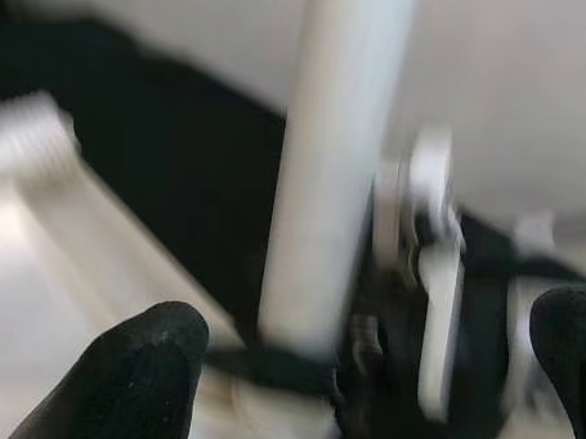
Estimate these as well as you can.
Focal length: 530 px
(1) Range to the spot at <93, 307>?
Solution: Depth: 29.1 cm.
(2) Give me the depth of the white tabletop panel located at <35, 251>.
Solution: Depth: 32.3 cm.
(3) does the spot at <180, 428> exceed 11 cm in distance from the camera
Answer yes or no.
Solution: no
(4) Is the spot at <560, 323> more distant from the camera than 6 cm? Answer yes or no.
Solution: yes
(5) What's the 3D distance the spot at <180, 428> to the white tabletop panel located at <35, 251>?
Solution: Around 27.3 cm.
